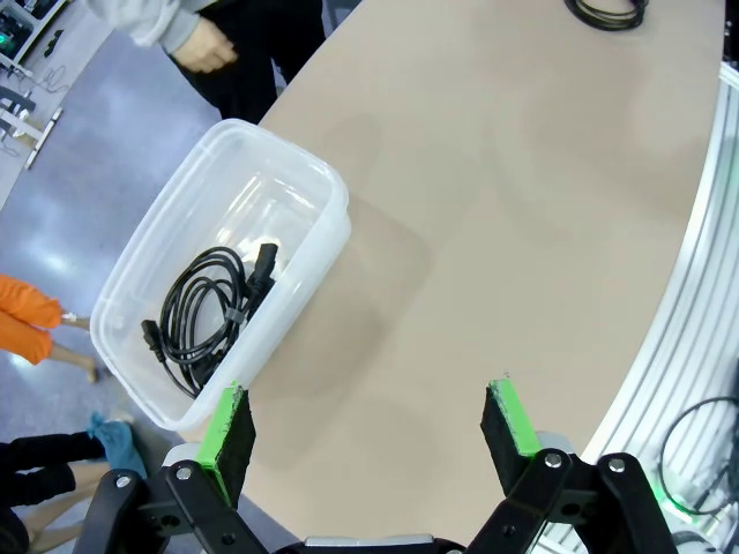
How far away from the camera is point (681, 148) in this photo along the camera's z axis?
433 millimetres

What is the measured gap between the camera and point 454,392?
444 millimetres

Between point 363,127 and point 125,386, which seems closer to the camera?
point 125,386

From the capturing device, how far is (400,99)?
0.541 m

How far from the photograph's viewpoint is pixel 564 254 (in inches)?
17.60

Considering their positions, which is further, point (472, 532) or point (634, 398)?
point (634, 398)

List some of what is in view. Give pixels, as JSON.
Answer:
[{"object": "clear tub", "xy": [289, 304]}]

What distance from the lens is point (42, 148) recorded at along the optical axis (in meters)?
2.228

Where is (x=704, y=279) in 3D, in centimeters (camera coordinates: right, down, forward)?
(53.9, -0.8, 51.6)

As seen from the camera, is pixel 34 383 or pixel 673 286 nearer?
pixel 673 286

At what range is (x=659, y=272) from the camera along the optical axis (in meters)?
0.413

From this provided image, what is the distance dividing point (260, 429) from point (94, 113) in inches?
103.32

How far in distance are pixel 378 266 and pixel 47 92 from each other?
3.622 metres

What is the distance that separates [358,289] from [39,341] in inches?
60.10

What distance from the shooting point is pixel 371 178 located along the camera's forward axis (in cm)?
52.3

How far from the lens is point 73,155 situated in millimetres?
2067

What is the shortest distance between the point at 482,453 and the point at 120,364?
431 mm

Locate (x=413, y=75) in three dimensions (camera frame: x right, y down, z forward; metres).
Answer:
(0.065, -0.299, 0.546)
